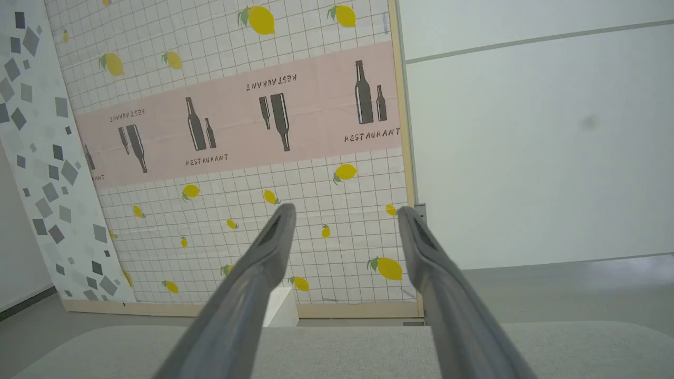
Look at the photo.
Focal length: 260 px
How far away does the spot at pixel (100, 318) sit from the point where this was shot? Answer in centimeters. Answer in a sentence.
The spot at pixel (100, 318) has a depth from the camera of 125.3 centimeters.

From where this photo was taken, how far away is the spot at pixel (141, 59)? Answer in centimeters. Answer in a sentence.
Relative to the camera, the spot at pixel (141, 59) sits at a depth of 89.2 centimeters.

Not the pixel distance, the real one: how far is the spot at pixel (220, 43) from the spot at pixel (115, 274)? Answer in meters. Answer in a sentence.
The spot at pixel (115, 274) lies at a distance from the spot at pixel (220, 43) of about 1.139 meters.

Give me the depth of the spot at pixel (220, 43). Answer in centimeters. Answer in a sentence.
Looking through the camera, the spot at pixel (220, 43) is about 83.7 centimeters away.

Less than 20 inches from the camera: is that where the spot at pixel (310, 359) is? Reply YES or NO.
YES

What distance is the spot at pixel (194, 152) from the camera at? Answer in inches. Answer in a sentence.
The spot at pixel (194, 152) sits 37.0 inches from the camera.

